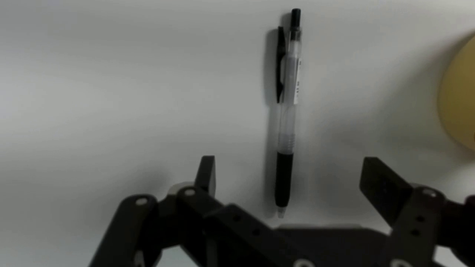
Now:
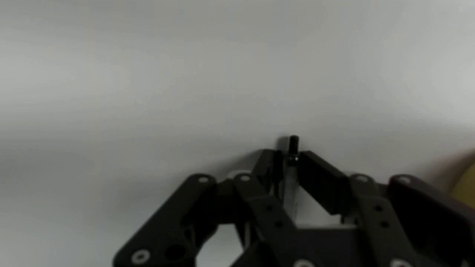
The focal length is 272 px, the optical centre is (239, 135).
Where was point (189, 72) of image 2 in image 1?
out of view
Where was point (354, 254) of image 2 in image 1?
on the gripper
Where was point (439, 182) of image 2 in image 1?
[434, 69]
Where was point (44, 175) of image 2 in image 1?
[49, 60]
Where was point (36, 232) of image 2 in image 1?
[39, 124]
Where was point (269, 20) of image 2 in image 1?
out of view
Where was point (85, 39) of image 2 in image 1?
out of view
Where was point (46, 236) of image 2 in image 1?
[49, 129]
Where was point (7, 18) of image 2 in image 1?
out of view
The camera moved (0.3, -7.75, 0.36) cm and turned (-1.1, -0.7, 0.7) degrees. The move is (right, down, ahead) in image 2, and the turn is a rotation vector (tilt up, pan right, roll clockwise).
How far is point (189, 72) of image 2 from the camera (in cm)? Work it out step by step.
Match in image 1: out of view, so can't triangulate
Depth ≈ 15.4 cm
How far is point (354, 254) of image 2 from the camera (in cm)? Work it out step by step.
Match in image 1: it moves with the camera, so can't triangulate
Depth ≈ 8.4 cm
